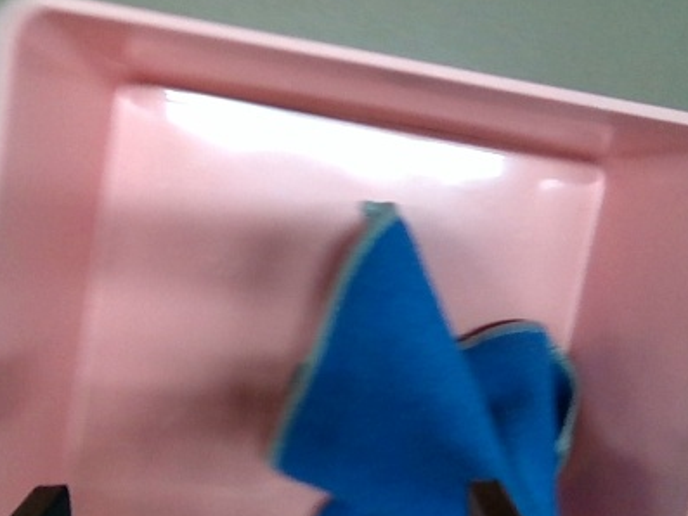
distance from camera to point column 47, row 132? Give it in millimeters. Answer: 225mm
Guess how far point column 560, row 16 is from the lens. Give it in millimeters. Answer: 297mm
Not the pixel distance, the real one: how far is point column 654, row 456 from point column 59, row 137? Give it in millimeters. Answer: 244mm
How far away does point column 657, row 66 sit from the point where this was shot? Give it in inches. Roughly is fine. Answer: 12in
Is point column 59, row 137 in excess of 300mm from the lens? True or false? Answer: false
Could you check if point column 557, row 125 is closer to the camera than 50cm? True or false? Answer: true
